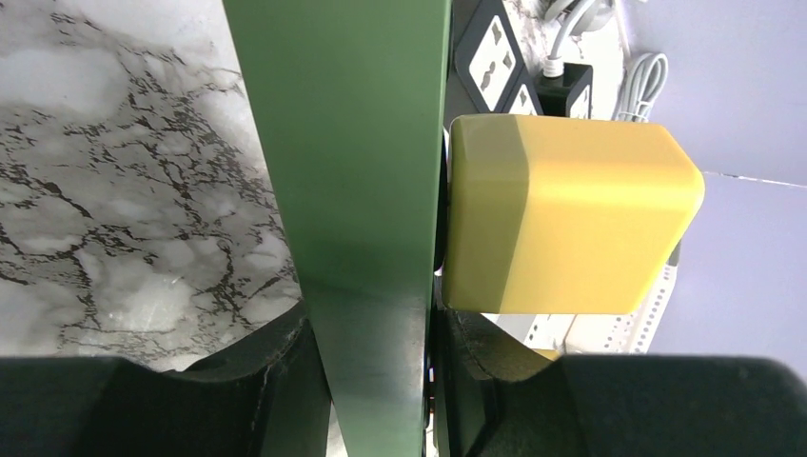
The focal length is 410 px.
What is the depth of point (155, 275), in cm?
13.7
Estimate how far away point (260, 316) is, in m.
0.175
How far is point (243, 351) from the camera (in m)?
0.080
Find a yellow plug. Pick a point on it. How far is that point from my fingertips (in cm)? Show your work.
Where the fingertips would meet: at (387, 285), depth ≈ 14.9 cm
Yellow plug: at (579, 190), depth ≈ 7.2 cm
Forward = object depth − fingertip depth = 7.2 − 14.9 = -7.7 cm
Right of the fingertips ≈ 3.8 cm
Down from the fingertips ≈ -2.6 cm
Straight-line distance = √(forward² + right² + down²) = √((-7.7)² + 3.8² + (-2.6)²) = 9.0 cm
